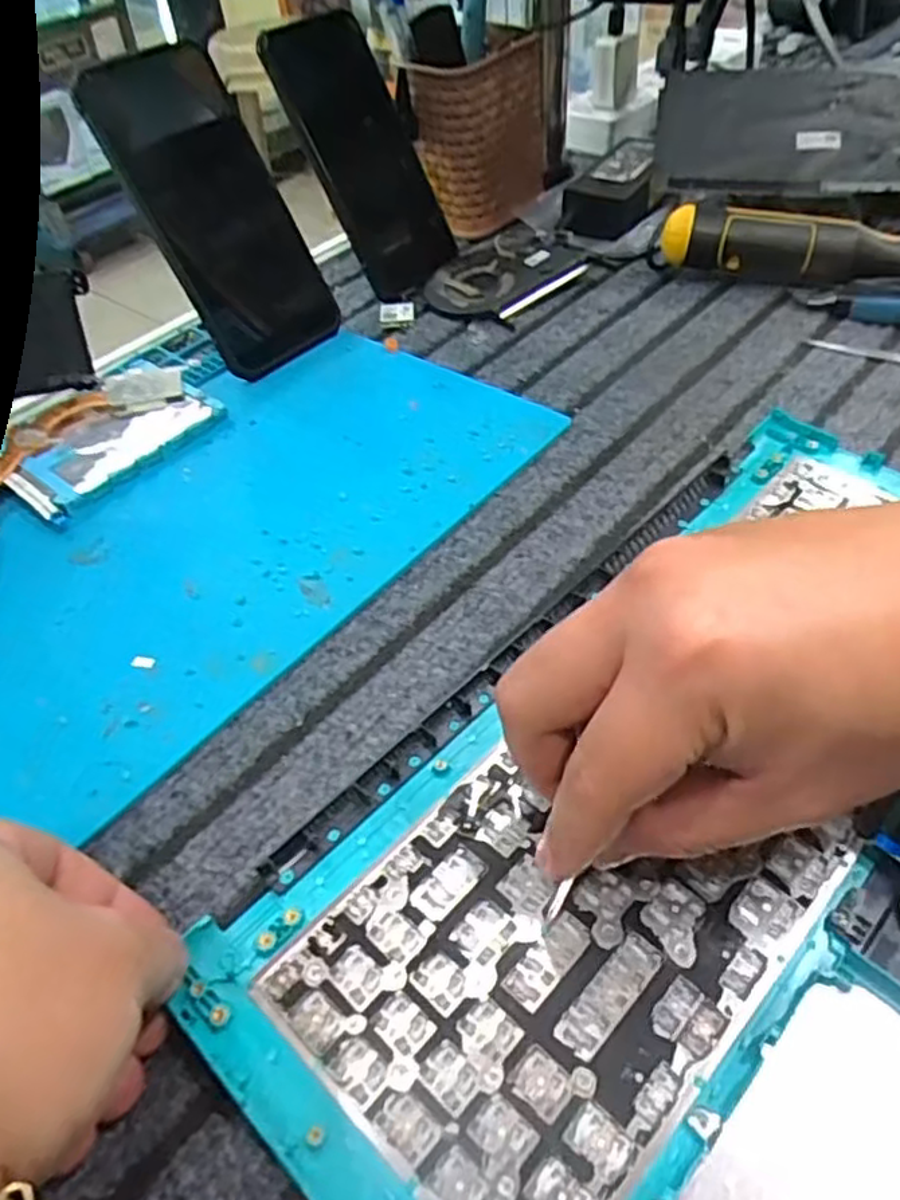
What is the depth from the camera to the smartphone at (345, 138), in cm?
52.1
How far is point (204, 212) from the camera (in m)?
0.45
